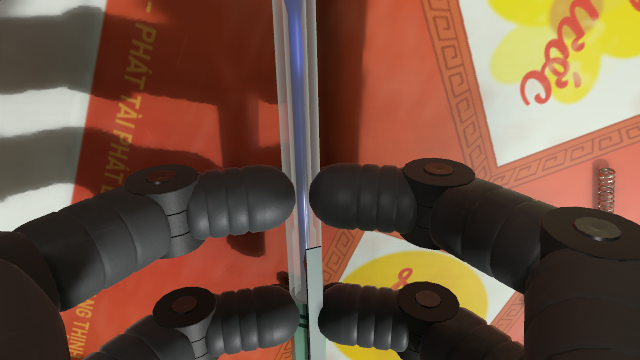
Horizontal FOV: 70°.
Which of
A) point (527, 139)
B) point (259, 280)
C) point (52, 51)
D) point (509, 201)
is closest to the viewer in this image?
point (509, 201)

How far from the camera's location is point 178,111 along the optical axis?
130mm

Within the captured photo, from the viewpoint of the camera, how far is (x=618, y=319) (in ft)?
0.188

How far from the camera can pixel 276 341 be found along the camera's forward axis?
0.391 feet

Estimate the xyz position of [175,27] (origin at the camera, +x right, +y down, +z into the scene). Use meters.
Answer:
(-0.038, -0.040, 0.119)

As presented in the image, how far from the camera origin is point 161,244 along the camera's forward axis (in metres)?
0.094

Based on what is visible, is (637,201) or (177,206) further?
(637,201)

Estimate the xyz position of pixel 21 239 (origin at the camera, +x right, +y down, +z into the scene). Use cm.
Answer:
(-5.1, 1.0, 7.7)

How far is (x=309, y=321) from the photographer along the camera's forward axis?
12.2 cm

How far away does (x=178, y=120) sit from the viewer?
5.16 inches

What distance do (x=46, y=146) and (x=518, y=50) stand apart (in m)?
0.134

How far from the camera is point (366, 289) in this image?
12.4cm

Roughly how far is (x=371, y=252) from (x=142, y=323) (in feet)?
0.249

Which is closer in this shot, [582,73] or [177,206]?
[177,206]

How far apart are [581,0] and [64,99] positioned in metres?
0.140

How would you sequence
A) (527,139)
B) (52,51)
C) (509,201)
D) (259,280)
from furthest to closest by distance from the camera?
(259,280), (527,139), (52,51), (509,201)

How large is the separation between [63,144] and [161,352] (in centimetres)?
6.8

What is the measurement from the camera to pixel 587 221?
80 millimetres

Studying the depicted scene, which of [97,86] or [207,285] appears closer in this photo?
[97,86]

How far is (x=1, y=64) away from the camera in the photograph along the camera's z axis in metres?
0.107

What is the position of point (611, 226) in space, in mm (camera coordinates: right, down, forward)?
(50, 8, 78)

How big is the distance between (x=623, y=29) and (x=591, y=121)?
26mm
